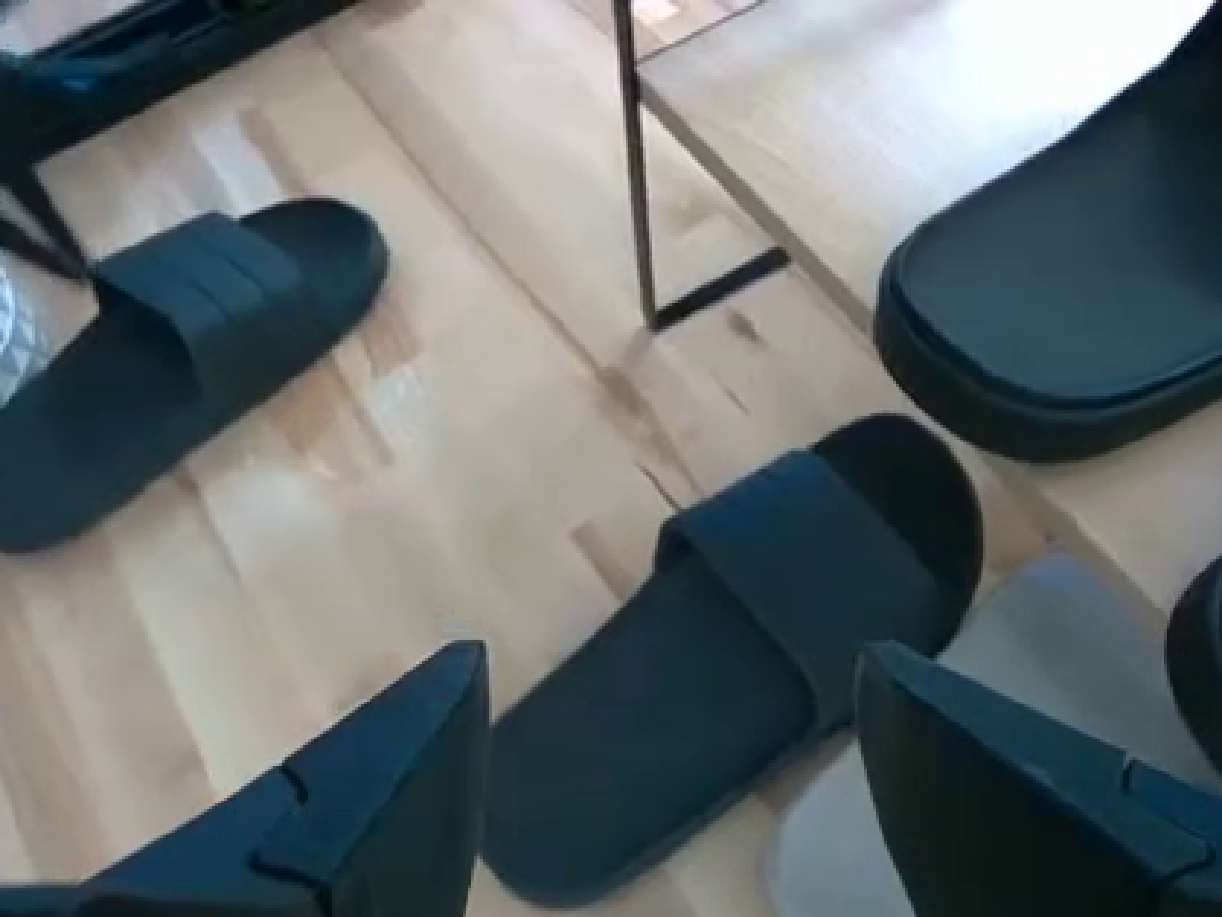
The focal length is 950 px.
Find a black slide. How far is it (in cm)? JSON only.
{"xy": [821, 563], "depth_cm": 34.4}
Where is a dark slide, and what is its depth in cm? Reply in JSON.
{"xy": [234, 295], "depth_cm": 42.7}
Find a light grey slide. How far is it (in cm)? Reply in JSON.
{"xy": [1054, 644], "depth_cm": 35.3}
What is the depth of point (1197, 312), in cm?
23.2
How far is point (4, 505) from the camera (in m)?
0.42
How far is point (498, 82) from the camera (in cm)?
55.9
